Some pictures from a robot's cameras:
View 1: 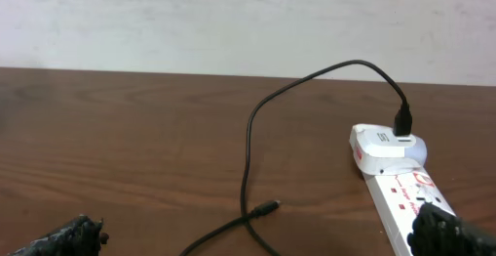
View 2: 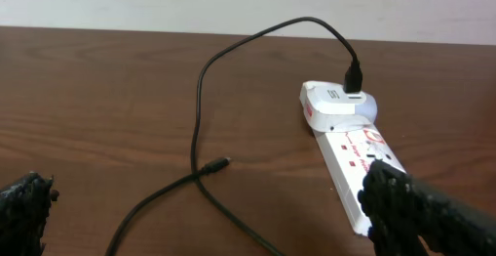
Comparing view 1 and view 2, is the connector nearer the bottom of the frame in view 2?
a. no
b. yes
a.
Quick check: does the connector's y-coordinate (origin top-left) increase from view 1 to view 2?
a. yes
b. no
b.
